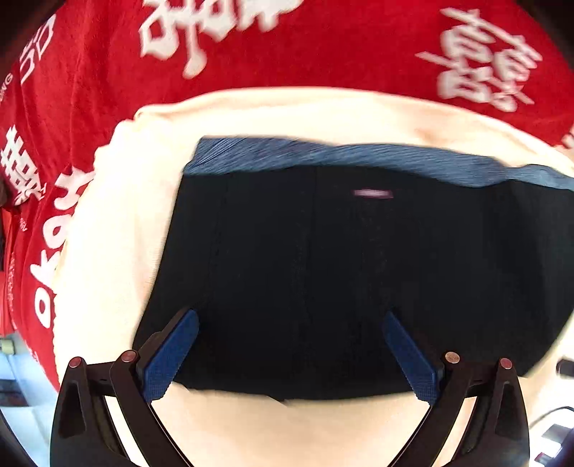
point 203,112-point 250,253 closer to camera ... point 250,253
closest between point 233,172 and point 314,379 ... point 314,379
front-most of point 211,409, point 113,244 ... point 211,409
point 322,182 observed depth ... 18.7 centimeters
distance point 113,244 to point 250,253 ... 20.2 centimeters
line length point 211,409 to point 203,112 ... 35.5 centimeters
